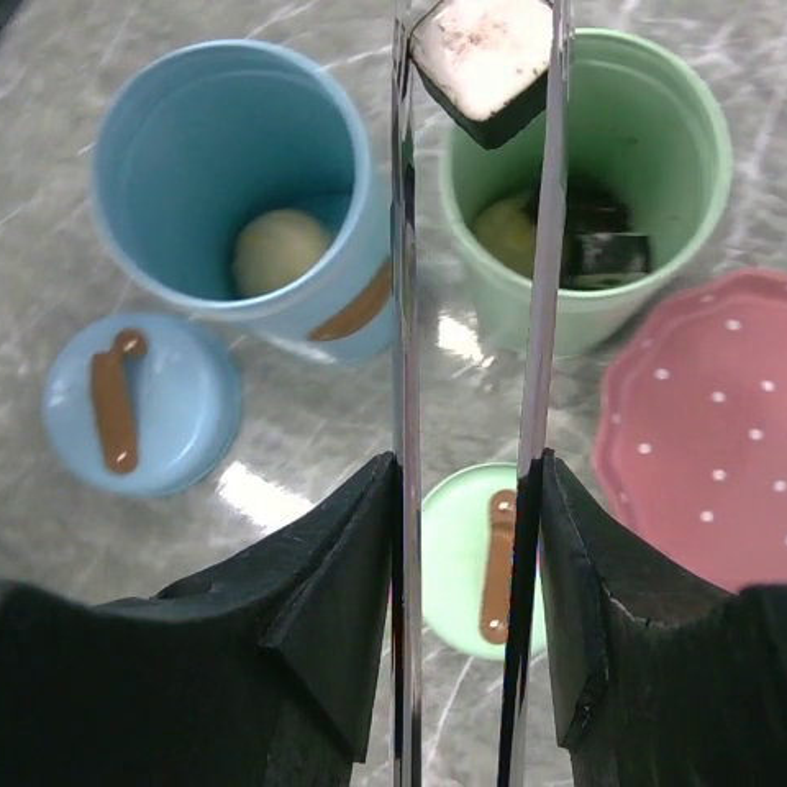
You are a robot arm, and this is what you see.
Q1. which way does the pink plate at x=774, y=433 need to move to get to the blue cup? left or right?
A1. Left.

Q2. The blue cup doesn't move. Which way, right or left, does the green lid need to travel in the image to reach it?
A2. Left.

Q3. For reaching the blue cup, does the pink plate at x=774, y=433 go up or down in the picture?
A3. Up.

Q4. If the robot picked up the blue cup and carried it over to the green lid, would it move up or down in the image?
A4. Down.

